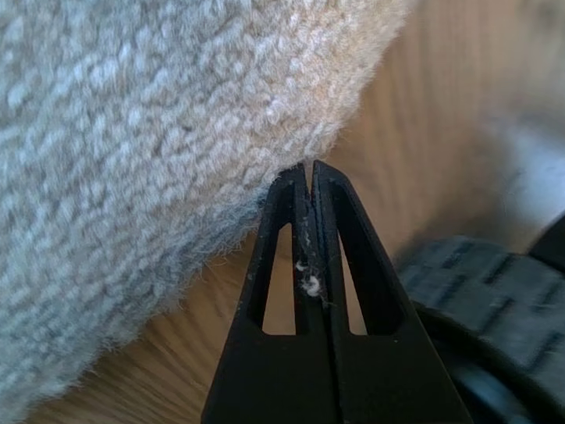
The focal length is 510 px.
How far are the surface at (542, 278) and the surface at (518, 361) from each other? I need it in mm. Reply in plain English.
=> Taking depth into account, the surface at (542, 278) and the surface at (518, 361) are 43 mm apart.
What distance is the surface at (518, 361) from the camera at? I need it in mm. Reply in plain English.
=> The surface at (518, 361) is at a depth of 211 mm.
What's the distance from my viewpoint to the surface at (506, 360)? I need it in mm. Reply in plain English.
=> From the viewpoint of this photo, the surface at (506, 360) is 213 mm away.
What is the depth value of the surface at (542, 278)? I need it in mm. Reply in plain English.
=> In camera coordinates, the surface at (542, 278) has a depth of 233 mm.
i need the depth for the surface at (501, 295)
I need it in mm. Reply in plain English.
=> Along the camera's viewing axis, the surface at (501, 295) is 229 mm out.
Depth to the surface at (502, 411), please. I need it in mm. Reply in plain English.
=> From where the picture was taken, the surface at (502, 411) is about 230 mm away.
